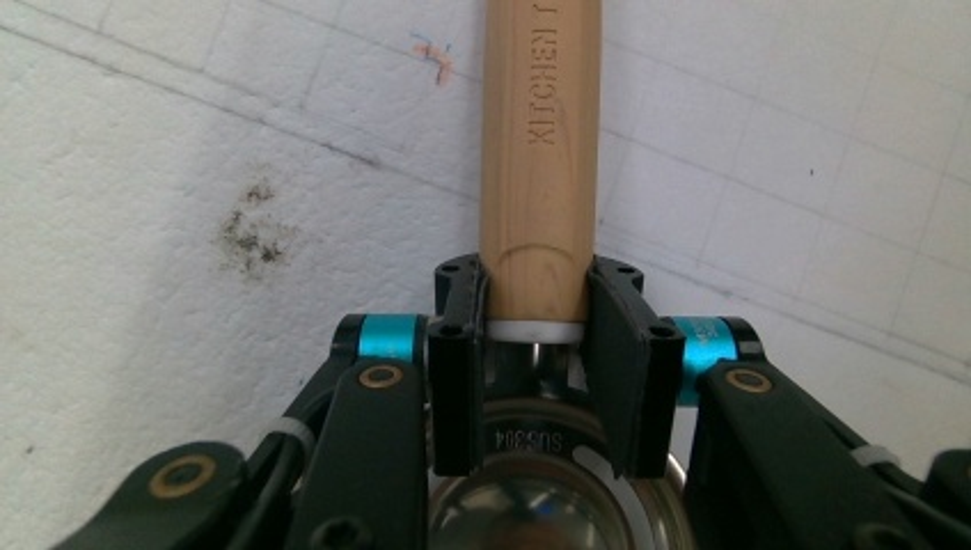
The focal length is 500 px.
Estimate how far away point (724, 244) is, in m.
0.113
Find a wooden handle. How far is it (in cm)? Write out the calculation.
Pixel: (541, 85)
Endpoints: (484, 159), (596, 161)
Apparent span = sqrt((596 - 484)^2 + (161 - 159)^2) = 112 px
True span ≈ 1.9 cm
Depth = focal length * true span / apparent span = 500 * 1.9 / 112 = 8.5 cm
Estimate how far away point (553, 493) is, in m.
0.085
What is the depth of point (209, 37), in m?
0.110
